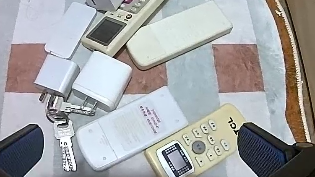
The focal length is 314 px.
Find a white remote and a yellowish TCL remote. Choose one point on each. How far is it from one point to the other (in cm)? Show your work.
White remote: at (131, 133), depth ≈ 33.4 cm
Yellowish TCL remote: at (194, 150), depth ≈ 32.8 cm
Difference in the image plane ≈ 7.1 cm
Depth difference = 33.4 - 32.8 = 0.6 cm
Distance = sqrt(difference in the image plane^2 + depth difference^2) = sqrt(7.1^2 + 0.6^2) = 7.1 cm
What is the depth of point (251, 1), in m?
0.443
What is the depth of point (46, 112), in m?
0.352
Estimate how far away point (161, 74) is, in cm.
38.4
